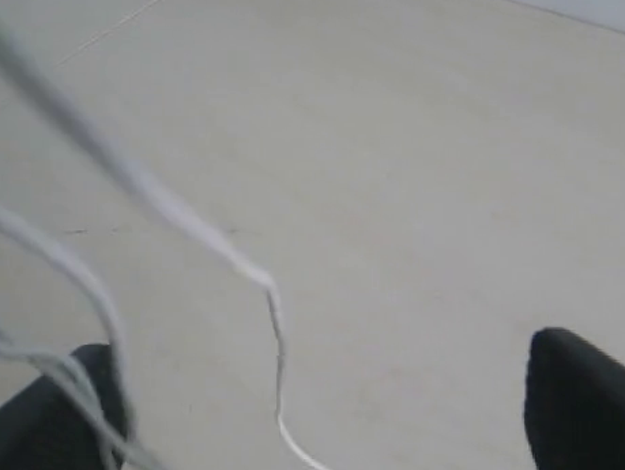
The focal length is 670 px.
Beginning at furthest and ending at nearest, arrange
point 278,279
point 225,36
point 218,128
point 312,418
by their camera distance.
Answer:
point 225,36 > point 218,128 > point 278,279 > point 312,418

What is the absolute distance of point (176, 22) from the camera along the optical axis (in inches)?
29.49

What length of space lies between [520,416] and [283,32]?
45.6 cm

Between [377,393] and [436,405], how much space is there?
0.035m

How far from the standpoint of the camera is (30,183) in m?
0.623

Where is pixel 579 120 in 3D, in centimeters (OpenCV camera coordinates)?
(20.0, -8.6, 50.2)

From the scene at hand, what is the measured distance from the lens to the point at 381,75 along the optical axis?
0.596 meters

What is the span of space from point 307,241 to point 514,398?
0.182m

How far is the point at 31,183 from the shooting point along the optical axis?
0.622 m

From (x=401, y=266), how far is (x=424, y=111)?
0.518 feet

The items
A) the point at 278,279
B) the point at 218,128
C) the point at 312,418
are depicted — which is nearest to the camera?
the point at 312,418

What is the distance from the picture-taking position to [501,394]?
386mm

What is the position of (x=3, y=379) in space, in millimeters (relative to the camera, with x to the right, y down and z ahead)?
(-218, 101, 484)

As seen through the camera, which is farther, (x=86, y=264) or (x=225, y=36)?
(x=225, y=36)

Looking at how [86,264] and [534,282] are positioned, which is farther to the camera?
[86,264]

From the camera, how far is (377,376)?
0.412m

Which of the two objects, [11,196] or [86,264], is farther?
[11,196]

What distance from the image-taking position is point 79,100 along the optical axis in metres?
0.693

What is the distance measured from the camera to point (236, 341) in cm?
45.4

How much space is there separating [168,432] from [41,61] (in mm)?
520

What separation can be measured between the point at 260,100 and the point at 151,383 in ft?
0.934

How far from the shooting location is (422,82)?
57.5 cm

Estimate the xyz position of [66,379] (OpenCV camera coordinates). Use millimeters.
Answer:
(-37, 21, 102)
